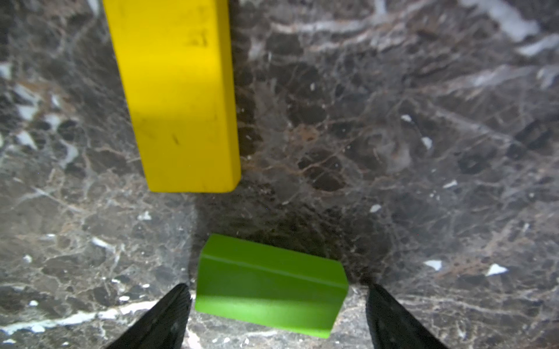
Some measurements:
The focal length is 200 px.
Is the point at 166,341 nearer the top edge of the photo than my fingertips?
no
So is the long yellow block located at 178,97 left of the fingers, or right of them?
left
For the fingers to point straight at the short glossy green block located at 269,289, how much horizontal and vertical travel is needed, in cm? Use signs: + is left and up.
[0.3, 1.7]
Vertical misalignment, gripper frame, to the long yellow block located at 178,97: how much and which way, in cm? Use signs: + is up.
8.2
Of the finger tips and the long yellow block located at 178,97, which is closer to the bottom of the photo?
the finger tips
